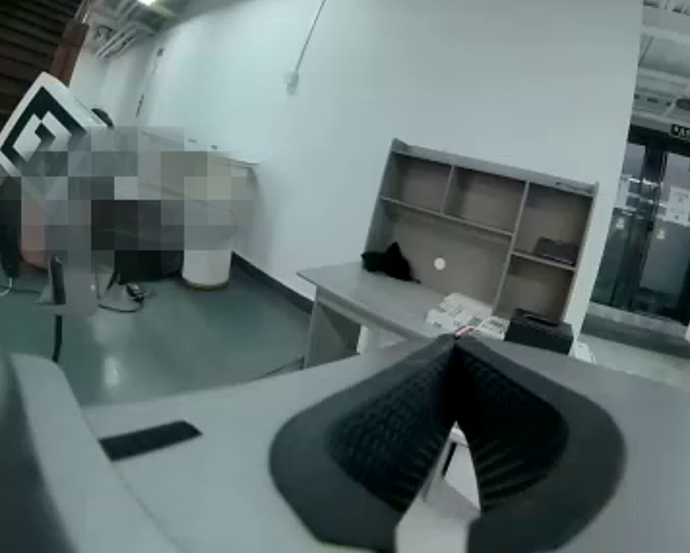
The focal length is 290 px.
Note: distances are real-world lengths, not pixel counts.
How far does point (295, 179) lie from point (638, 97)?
3752 millimetres

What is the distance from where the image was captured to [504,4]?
84.8 centimetres

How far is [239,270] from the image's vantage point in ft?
7.303

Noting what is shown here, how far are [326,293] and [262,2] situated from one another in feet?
8.718

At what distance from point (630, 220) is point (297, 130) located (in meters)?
3.805

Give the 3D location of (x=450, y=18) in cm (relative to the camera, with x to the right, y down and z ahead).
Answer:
(43.2, -128.1, 103.6)

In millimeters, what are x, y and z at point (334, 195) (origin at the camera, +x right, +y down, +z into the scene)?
(-72, -438, 1615)

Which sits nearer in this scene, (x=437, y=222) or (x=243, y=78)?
(x=437, y=222)

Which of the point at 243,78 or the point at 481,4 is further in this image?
the point at 243,78

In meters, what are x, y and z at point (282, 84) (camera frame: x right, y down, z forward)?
(-0.524, -1.272, 1.837)

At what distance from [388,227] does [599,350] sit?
281.6 centimetres

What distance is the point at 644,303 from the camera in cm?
244.9

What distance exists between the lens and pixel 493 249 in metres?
1.105

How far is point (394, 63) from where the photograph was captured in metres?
1.274

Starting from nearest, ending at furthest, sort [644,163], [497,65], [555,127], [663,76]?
[555,127] → [497,65] → [663,76] → [644,163]

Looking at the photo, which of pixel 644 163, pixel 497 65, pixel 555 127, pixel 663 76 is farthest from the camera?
pixel 644 163

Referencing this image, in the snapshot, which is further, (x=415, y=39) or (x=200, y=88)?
(x=200, y=88)

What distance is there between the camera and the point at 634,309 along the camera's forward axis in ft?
8.327

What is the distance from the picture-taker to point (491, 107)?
3.281 feet

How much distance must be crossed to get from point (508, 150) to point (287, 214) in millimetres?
1351

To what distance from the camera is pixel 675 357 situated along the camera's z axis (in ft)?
6.653

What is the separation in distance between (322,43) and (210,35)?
198.3cm

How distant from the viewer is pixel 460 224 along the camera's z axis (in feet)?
3.862
